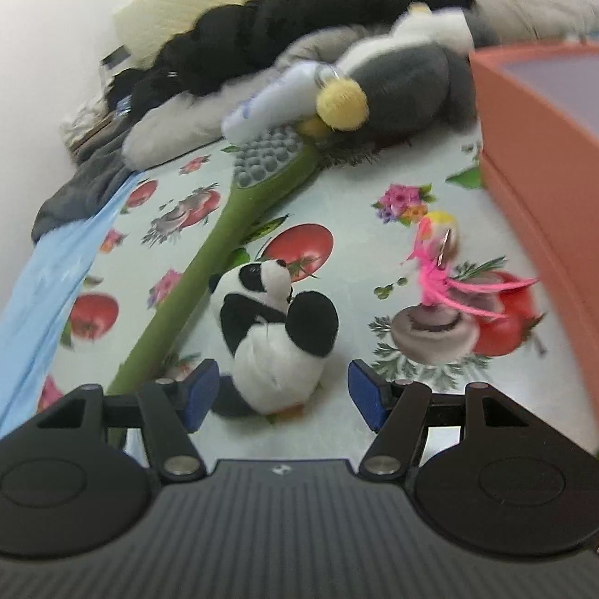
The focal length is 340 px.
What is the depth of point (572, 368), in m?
0.145
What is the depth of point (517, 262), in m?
0.205
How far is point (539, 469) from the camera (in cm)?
4.5
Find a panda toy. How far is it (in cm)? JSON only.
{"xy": [278, 341], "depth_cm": 18.9}
